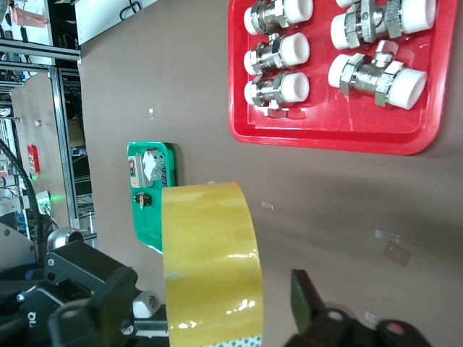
wrist cam up-down from the gripper axis to the tray at x=333, y=121 - Up 0.108 m.
the tray at x=333, y=121 left/right of gripper - Right.
the tray at x=333, y=121 forward distance from tips along the tool axis - 0.248 m.
